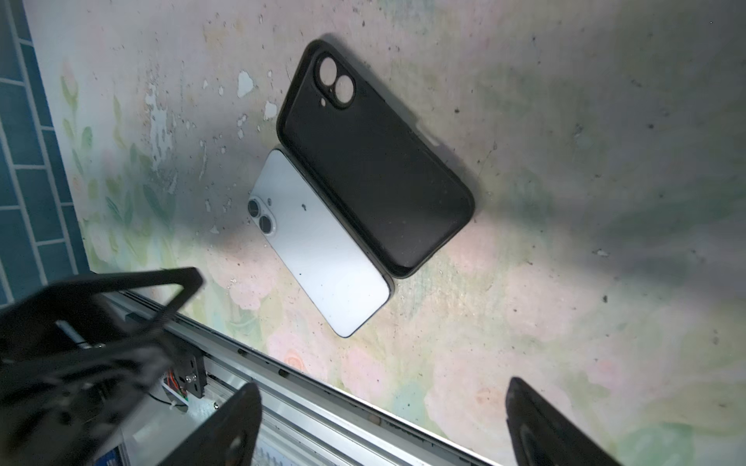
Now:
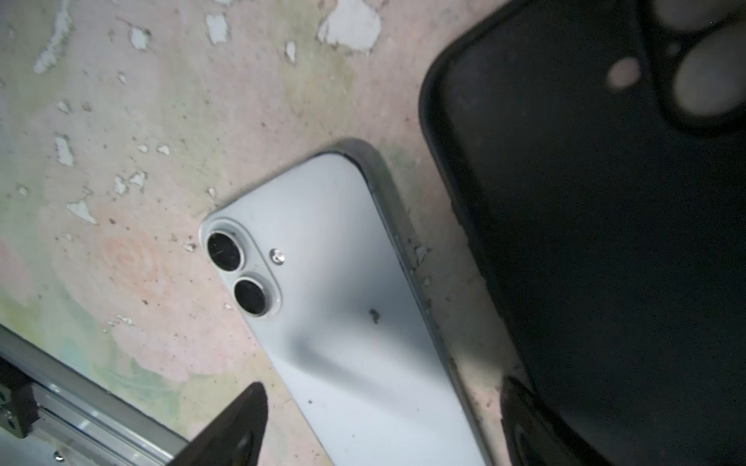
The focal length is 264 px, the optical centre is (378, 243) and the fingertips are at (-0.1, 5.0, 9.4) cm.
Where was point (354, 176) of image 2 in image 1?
[280, 154]
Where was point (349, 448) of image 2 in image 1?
[324, 296]
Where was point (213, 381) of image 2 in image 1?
[269, 298]
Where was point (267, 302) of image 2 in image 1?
[272, 226]
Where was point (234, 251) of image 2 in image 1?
[256, 206]
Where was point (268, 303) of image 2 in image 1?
[272, 226]
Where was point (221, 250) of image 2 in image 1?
[252, 209]
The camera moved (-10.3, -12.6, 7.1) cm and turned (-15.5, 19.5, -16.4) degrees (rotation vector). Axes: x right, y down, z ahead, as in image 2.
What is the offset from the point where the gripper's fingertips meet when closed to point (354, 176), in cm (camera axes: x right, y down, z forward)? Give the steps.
In image 1: (280, 154)
Lens distortion: small
Without the rotation = (280, 154) rotated by (15.5, -19.5, 16.4) degrees = (184, -21)
Disparity in y = -21 - 176 = -197 px
Pixels from centre = -21 - 243 = -264 px
Depth = (focal length · move down - pixels from centre · move ahead) / disparity = (264 · (-12.6) - (-264) · 7.1) / (-197) = (-3326.4 - (-1874.4)) / (-197) = -1452 / (-197) = 7.4 cm
Right of the camera = (x - centre x) · depth / focal length = (354 - 378) · 7.4 / 264 = -0.7 cm
Down from the camera = (y - centre y) · depth / focal length = (176 - 243) · 7.4 / 264 = -1.9 cm
From the fingertips = (right, down, depth) - fingertips = (-0.7, -1.9, 7.4) - (-0.1, 5.0, 9.4) = (-0.6, -6.9, -2.0) cm
Between the fingers? no
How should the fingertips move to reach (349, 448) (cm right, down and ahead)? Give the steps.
In image 1: (324, 296)
Lens distortion: small
Without the rotation = (324, 296) rotated by (15.5, -19.5, 16.4) degrees = (216, 193)
Disparity in y = 193 - 448 = -255 px
Pixels from centre = 193 - 243 = -50 px
Depth = (focal length · move down - pixels from centre · move ahead) / disparity = (264 · (-12.6) - (-50) · 7.1) / (-255) = (-3326.4 - (-355)) / (-255) = -2971.4 / (-255) = 11.7 cm
Right of the camera ≈ -1.3 cm
Down from the camera ≈ 8.5 cm
From the fingertips = (right, down, depth) - fingertips = (-1.3, 8.5, 11.7) - (-0.1, 5.0, 9.4) = (-1.2, 3.5, 2.3) cm
Between the fingers? no
